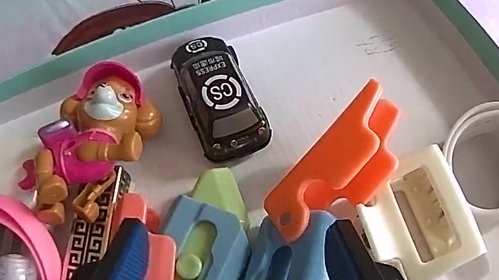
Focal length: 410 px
Suppose the orange clip near (348,163) is moved to where the black toy car near (231,124) now sits. Which way does it go in the image, left or right? -> left
If the image is turned a quarter turn clockwise, does the black toy car near (231,124) end up higher or lower than the orange clip near (348,163)? -> higher
